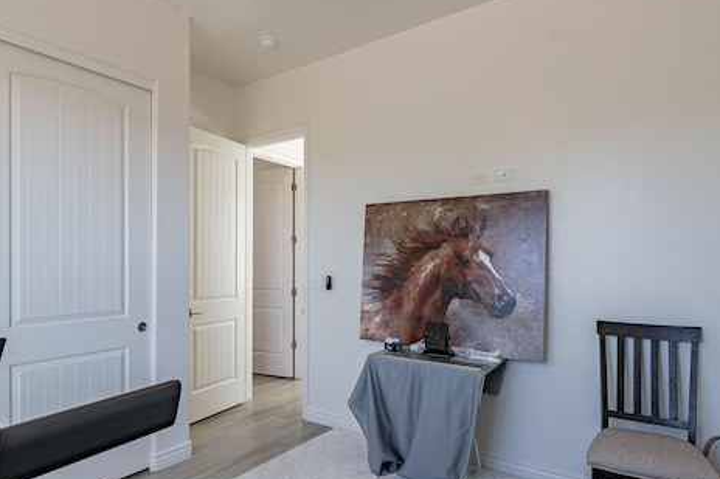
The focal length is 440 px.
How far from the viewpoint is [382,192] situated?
3.31m

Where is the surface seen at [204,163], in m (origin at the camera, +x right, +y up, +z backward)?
(-1.29, 0.62, -3.64)

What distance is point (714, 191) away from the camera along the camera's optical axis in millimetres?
2254

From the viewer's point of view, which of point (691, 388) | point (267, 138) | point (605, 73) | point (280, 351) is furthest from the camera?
point (280, 351)

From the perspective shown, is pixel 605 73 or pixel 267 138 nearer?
pixel 605 73

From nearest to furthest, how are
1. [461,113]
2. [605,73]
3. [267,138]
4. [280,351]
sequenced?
[605,73] < [461,113] < [267,138] < [280,351]

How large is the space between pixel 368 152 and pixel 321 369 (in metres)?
1.77

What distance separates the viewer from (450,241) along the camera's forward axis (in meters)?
2.93

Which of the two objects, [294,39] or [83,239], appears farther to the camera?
[294,39]

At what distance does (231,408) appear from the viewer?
386cm

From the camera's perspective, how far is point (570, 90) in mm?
2632

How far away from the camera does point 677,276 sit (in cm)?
232

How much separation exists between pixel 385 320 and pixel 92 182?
6.76ft

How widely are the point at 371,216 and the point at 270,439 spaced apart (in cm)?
182

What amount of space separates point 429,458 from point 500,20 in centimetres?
269

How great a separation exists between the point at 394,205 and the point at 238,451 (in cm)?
205

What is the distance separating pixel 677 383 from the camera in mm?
2185

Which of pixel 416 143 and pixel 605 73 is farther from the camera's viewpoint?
pixel 416 143

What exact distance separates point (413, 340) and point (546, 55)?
1961 millimetres

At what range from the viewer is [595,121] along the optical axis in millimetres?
2553

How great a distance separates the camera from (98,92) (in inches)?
99.1

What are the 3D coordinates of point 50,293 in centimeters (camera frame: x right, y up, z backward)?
(-165, -29, -227)

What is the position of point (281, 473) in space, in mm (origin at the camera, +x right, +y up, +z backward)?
(-485, -1444, -2628)
